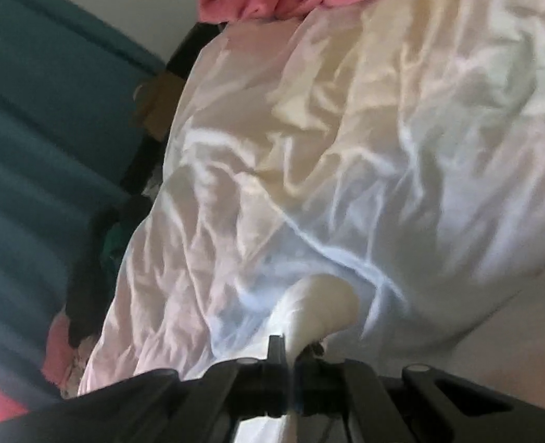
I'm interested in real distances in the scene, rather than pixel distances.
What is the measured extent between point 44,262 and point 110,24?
1175 mm

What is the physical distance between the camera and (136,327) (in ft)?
1.586

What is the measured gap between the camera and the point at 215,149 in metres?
0.540

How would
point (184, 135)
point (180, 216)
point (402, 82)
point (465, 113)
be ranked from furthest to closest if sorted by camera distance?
point (184, 135)
point (180, 216)
point (402, 82)
point (465, 113)

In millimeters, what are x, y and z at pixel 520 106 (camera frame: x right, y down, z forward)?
(164, -81, 213)

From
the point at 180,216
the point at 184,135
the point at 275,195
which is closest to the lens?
the point at 275,195

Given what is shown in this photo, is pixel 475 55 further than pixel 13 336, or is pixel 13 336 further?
pixel 13 336

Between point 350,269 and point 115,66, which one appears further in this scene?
point 115,66

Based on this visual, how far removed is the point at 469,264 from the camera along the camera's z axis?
0.639ft

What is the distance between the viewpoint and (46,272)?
4.473 feet

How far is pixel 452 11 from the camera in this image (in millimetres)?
313

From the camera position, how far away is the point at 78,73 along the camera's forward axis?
5.033ft

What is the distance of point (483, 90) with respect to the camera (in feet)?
0.809

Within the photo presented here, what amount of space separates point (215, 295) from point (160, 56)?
1735 mm

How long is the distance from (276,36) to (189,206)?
342 mm

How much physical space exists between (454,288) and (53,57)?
186.5cm

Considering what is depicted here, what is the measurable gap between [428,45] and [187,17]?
1487mm

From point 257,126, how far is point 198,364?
1.000 feet

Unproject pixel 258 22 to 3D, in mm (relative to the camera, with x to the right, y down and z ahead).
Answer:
(-28, -371, 655)

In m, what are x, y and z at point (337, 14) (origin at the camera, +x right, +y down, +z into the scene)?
(0.094, -0.312, 0.518)

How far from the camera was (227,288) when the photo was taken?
1.229 ft

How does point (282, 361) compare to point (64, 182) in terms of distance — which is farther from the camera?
point (64, 182)

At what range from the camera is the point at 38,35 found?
4.658ft
